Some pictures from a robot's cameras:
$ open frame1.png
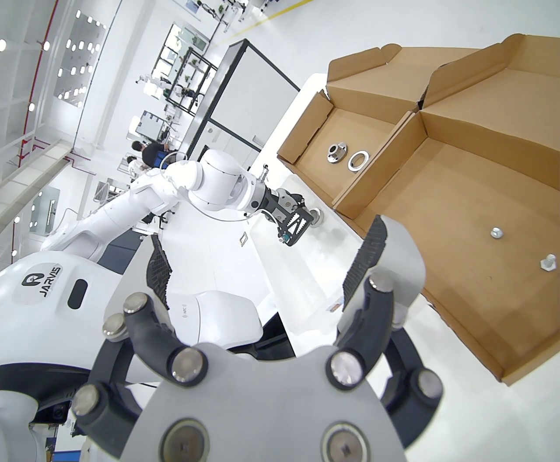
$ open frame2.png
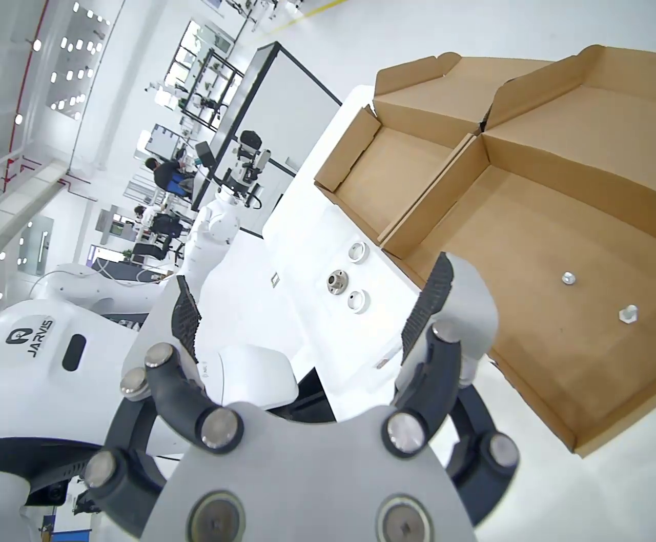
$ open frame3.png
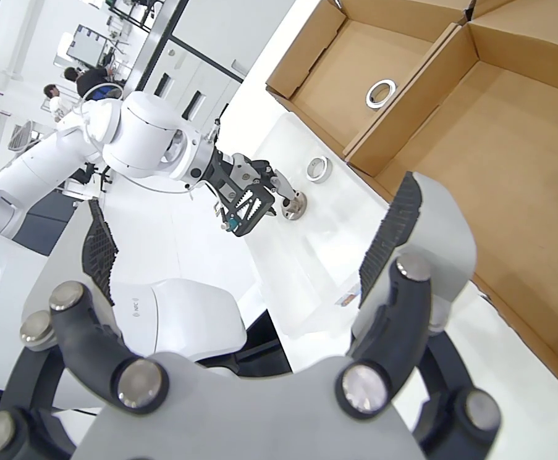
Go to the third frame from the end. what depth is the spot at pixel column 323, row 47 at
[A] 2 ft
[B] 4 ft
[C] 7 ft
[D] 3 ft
C
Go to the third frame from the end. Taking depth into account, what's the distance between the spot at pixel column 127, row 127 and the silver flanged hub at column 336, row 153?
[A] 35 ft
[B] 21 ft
B
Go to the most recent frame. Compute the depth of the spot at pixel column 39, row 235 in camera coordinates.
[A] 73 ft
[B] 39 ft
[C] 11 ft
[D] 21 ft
C
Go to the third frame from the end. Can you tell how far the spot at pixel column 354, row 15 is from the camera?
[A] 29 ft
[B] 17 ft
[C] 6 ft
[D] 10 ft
C
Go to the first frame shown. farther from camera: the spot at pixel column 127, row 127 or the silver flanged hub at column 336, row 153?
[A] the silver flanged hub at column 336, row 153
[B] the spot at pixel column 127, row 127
B
